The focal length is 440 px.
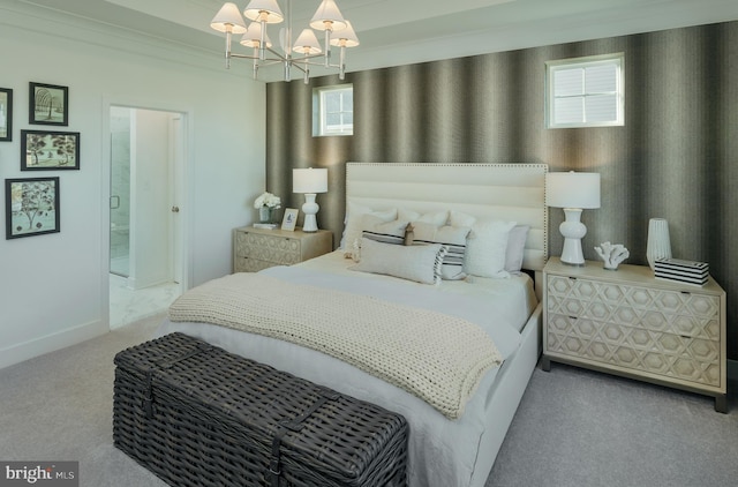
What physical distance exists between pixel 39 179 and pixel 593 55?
4196 millimetres

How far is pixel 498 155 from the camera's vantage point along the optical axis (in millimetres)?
3674

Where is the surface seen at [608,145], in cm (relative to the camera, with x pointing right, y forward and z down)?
(177, 327, -72)

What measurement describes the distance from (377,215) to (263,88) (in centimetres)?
233

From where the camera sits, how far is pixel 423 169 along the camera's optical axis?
4.02m

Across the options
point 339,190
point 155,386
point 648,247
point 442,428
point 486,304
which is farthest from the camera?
point 339,190

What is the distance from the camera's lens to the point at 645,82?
10.2 feet

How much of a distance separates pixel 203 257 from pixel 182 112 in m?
1.46

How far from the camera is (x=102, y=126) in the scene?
3600 millimetres

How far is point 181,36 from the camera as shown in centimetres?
383

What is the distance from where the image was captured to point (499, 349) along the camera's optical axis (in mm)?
2170

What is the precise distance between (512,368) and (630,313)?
109 centimetres

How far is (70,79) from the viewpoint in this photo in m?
3.37

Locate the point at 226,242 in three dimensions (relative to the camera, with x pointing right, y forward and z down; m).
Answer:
(-1.57, 4.86, -0.01)

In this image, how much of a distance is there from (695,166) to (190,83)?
4.26 m

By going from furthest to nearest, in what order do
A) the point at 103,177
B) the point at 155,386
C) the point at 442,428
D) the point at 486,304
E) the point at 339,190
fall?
the point at 339,190 > the point at 103,177 > the point at 486,304 > the point at 155,386 > the point at 442,428

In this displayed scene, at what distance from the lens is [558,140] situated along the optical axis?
3441 millimetres

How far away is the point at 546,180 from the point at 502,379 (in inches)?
71.2

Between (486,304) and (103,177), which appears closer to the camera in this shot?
(486,304)

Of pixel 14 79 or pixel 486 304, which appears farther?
pixel 14 79

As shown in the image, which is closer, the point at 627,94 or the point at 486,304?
the point at 486,304

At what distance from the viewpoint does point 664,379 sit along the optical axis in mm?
2771

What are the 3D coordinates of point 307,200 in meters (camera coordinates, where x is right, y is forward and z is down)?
(-0.64, 4.57, -0.45)
